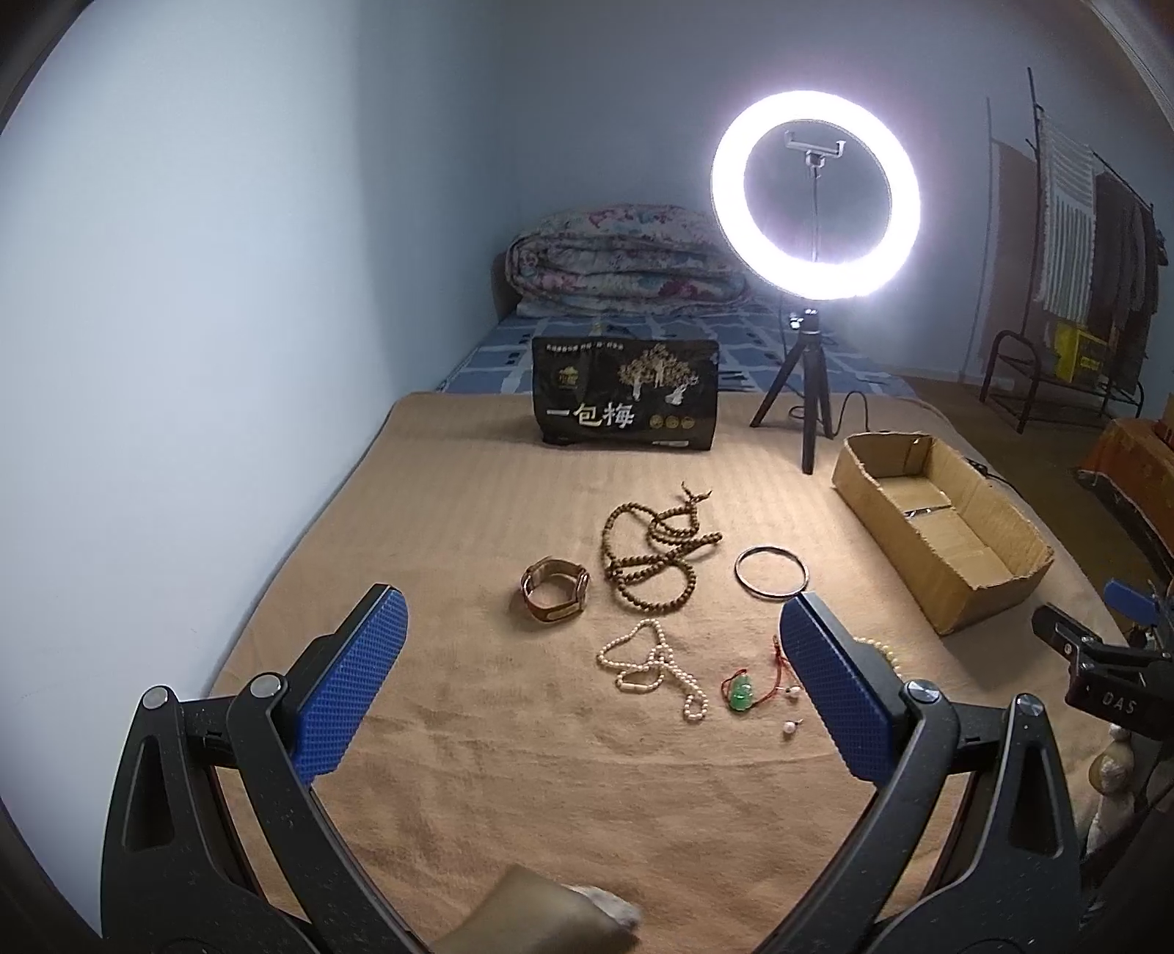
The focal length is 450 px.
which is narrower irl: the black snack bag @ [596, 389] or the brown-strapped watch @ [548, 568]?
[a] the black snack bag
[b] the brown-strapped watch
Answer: [b]
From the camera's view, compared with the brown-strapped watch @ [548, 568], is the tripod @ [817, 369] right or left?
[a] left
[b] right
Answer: [b]
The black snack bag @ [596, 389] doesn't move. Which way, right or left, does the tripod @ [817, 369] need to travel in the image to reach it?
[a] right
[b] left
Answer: [b]
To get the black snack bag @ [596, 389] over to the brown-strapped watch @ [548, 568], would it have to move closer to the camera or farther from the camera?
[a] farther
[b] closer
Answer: [b]
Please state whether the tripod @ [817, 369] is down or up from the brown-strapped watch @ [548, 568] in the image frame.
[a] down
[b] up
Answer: [b]
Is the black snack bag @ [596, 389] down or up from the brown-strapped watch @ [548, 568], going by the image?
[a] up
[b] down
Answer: [a]
